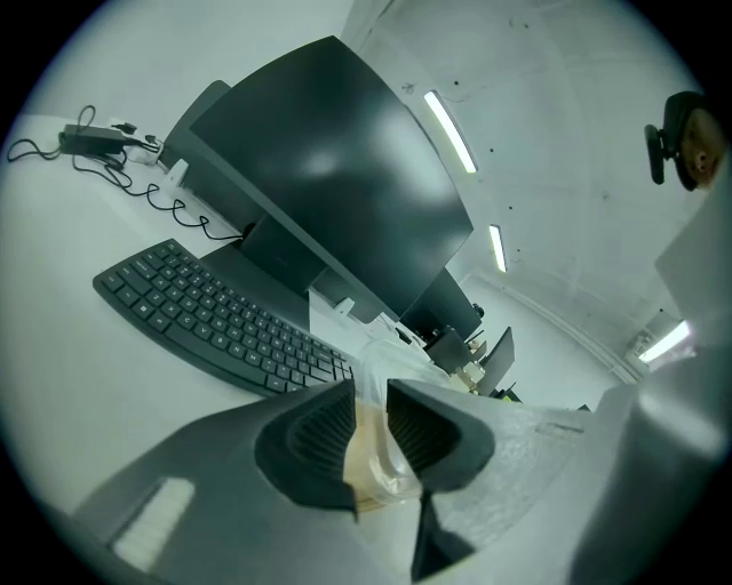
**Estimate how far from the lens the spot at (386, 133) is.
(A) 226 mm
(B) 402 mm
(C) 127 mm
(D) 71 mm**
(A) 226 mm

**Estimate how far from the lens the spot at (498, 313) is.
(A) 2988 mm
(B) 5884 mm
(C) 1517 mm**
(A) 2988 mm

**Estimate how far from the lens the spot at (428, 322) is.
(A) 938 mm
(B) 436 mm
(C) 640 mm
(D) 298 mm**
(A) 938 mm

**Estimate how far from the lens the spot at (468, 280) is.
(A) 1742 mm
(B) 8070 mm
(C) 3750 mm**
(C) 3750 mm

